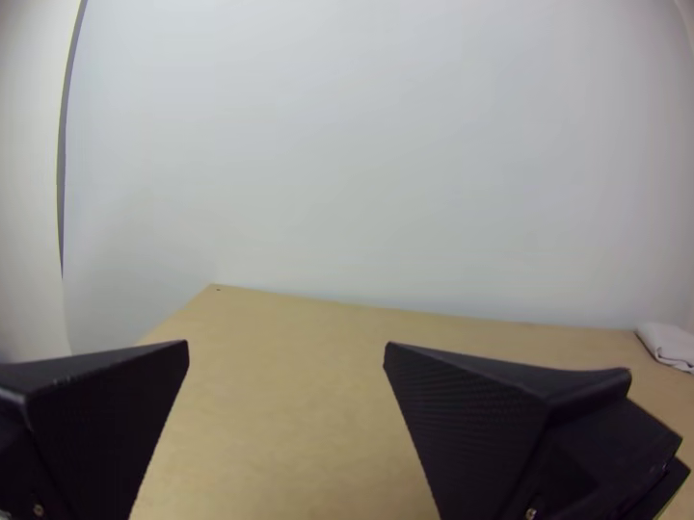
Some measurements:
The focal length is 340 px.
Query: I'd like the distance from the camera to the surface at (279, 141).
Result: About 519 millimetres.
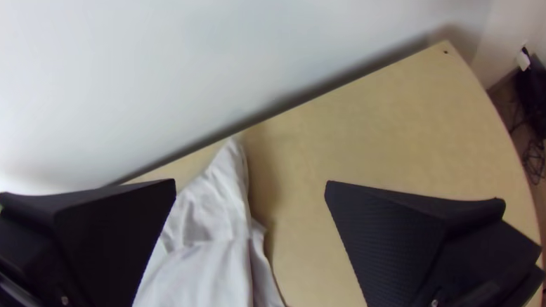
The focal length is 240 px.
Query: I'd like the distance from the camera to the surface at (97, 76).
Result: About 224 millimetres.
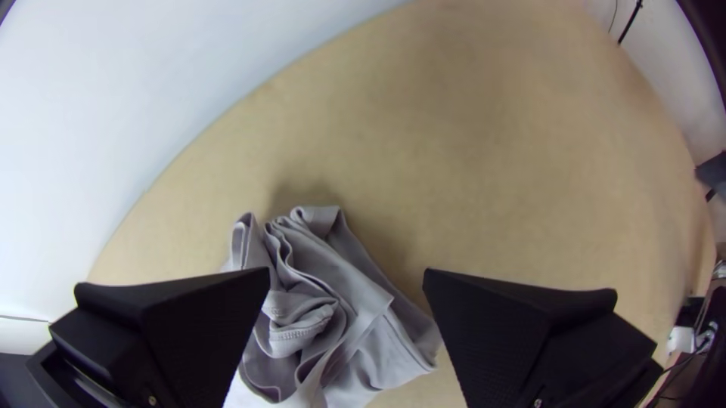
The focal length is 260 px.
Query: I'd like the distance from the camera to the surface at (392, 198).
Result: About 242 millimetres.
